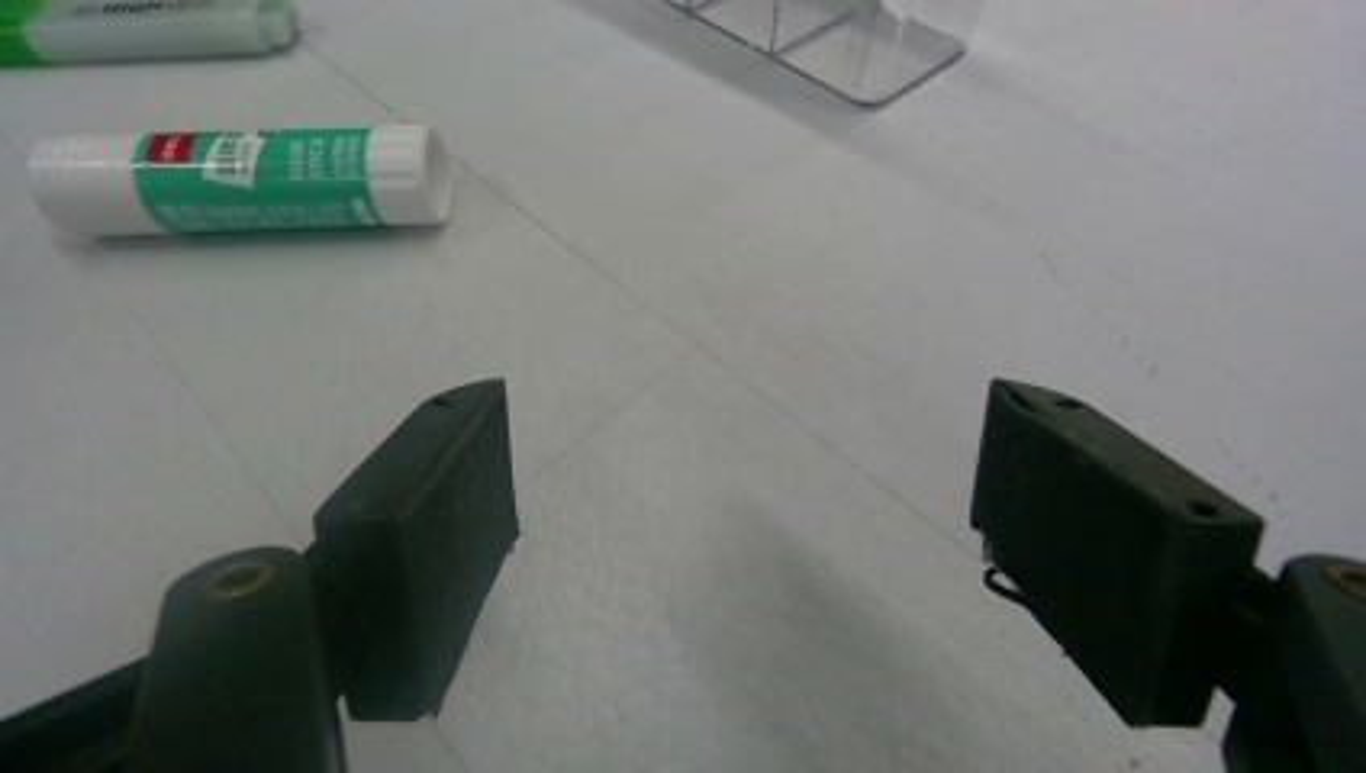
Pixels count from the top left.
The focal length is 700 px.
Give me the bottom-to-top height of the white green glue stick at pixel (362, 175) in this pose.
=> Its top is 1 inch up.
